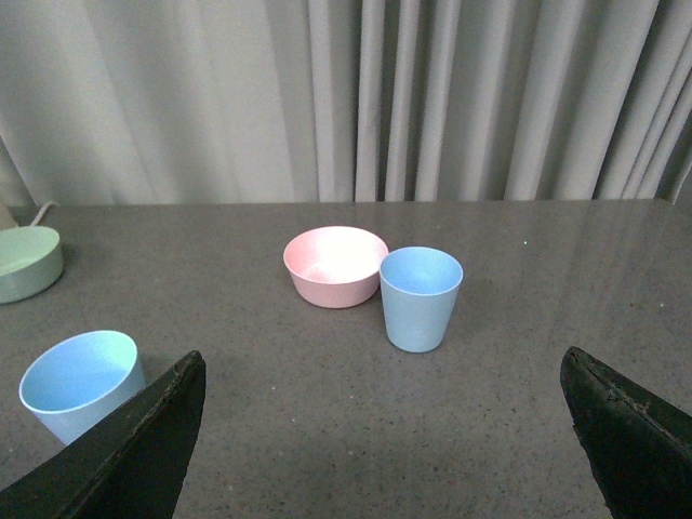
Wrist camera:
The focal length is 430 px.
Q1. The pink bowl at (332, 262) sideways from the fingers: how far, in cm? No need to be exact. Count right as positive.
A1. -3

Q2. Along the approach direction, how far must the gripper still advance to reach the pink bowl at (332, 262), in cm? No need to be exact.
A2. 40

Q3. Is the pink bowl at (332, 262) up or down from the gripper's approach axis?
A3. down

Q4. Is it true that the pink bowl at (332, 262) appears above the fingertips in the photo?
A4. yes

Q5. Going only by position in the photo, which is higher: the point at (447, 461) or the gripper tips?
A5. the gripper tips

